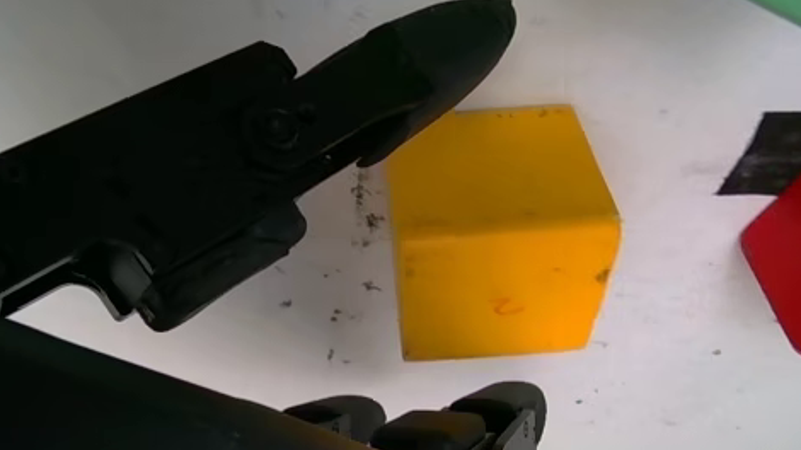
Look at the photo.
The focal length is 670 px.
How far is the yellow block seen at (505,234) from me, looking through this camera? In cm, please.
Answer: around 14.8 cm
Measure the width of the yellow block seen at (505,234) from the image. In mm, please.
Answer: around 50 mm
